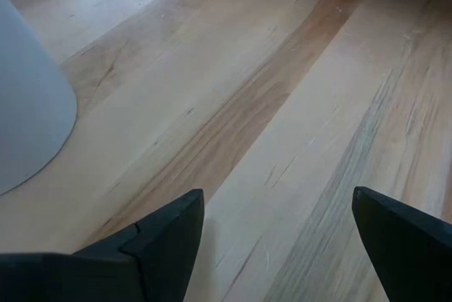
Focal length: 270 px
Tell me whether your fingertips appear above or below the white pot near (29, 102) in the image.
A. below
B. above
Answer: A
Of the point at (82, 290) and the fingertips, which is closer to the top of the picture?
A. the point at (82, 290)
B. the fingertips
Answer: B
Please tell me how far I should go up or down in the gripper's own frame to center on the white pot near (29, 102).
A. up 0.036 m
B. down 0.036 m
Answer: A
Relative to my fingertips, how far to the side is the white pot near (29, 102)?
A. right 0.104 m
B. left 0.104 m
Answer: B
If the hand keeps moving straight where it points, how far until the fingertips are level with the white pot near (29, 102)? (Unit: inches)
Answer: 0.6 in.
